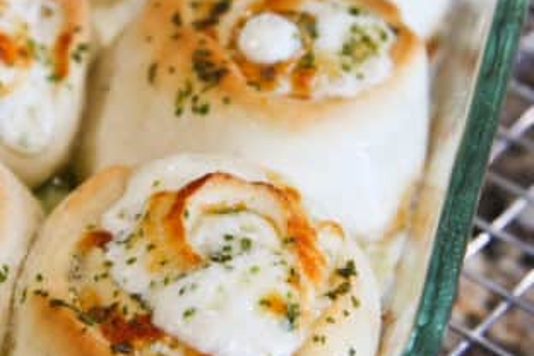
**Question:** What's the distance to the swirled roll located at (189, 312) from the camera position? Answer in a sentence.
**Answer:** The swirled roll located at (189, 312) lies at roughly 16.3 inches from the camera.

